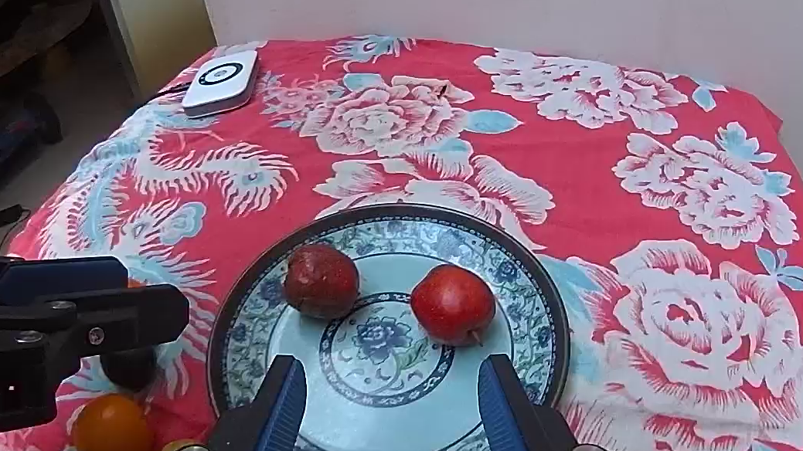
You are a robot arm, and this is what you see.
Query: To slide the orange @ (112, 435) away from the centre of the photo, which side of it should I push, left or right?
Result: right
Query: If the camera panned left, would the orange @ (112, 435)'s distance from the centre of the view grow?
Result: no
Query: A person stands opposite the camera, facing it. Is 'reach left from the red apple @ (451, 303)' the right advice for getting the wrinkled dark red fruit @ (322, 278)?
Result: no
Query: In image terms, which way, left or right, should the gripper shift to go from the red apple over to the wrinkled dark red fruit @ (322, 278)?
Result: left
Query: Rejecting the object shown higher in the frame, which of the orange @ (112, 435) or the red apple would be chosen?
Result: the orange
